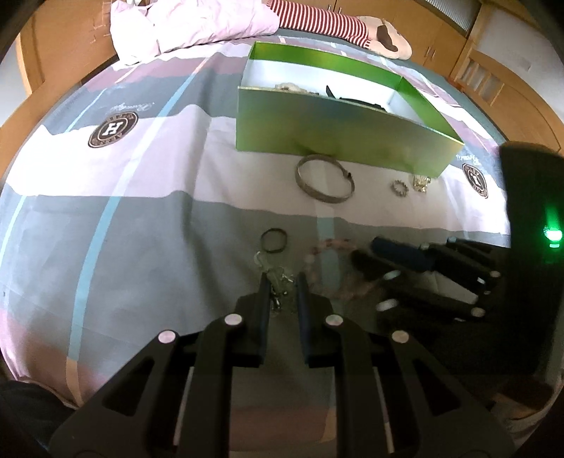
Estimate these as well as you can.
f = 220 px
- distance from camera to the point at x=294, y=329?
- 13.3 cm
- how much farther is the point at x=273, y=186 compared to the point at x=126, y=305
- 7.4 cm
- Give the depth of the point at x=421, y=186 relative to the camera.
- 23.2 cm
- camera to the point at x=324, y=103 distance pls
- 16.4 cm
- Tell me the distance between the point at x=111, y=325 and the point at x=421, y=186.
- 34.6 cm
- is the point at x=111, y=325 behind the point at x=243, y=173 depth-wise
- no
